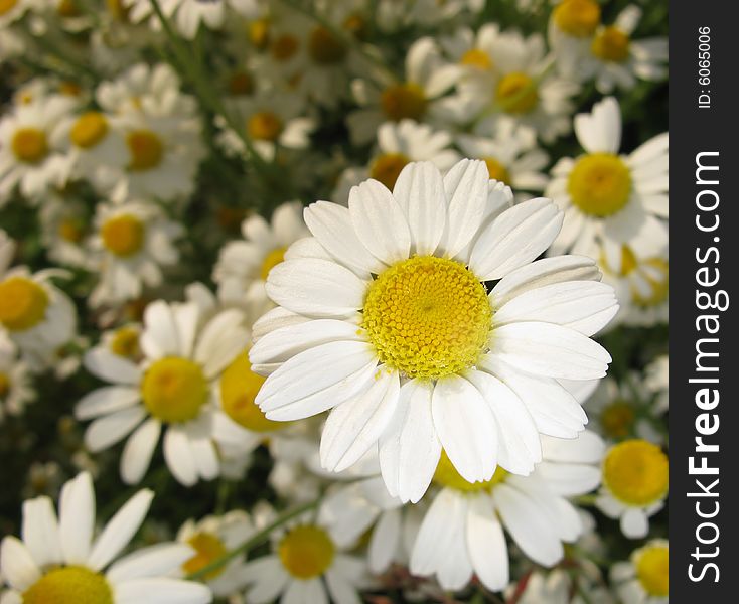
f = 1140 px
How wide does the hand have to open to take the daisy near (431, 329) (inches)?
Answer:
approximately 1.5 in
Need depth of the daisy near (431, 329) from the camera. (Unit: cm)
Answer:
approximately 11.6 cm
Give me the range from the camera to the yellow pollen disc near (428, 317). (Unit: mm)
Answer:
approximately 116 mm
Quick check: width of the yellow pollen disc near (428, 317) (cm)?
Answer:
approximately 1.3 cm
